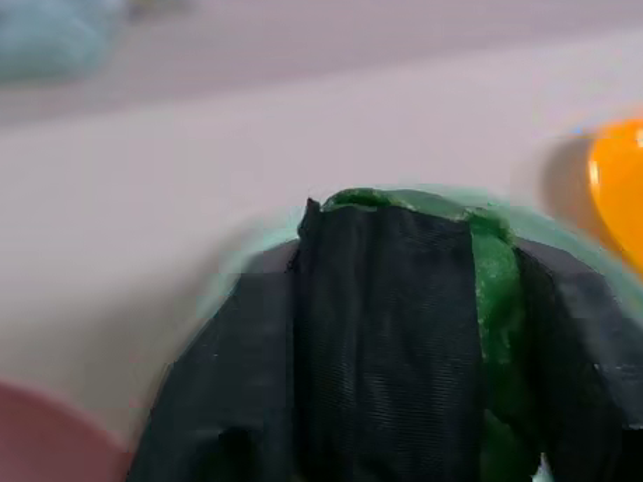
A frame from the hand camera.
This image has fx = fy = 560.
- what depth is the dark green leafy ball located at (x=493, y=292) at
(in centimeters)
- 8.4 cm.
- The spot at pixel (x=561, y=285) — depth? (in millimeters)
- 76 mm.
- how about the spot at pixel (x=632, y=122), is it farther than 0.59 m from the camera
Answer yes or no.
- No.
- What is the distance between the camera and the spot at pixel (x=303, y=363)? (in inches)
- 3.0 in.
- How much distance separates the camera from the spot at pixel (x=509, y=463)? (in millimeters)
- 76 mm.
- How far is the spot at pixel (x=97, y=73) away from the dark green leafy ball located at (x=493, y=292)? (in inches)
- 13.0 in.
